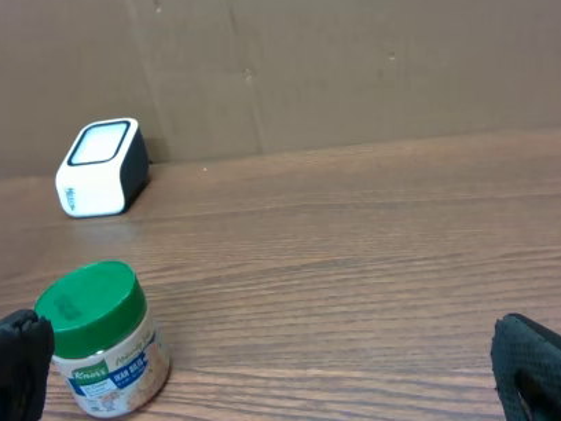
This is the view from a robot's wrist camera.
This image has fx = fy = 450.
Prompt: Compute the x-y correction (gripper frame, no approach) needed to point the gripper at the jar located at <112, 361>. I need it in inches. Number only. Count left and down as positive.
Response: [4.1, 5.9]

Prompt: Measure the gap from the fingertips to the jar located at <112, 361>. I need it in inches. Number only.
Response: 8.8

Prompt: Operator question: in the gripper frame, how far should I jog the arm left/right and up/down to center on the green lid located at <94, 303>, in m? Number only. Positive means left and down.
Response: [0.118, 0.120]

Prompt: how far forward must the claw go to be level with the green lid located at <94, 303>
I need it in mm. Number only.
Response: 147

